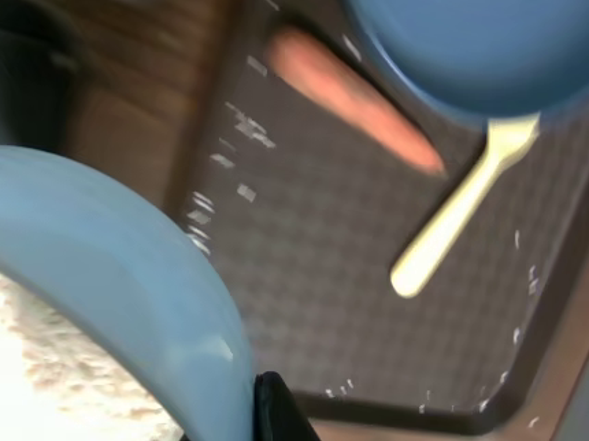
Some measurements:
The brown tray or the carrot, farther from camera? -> brown tray
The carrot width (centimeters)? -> 2.2
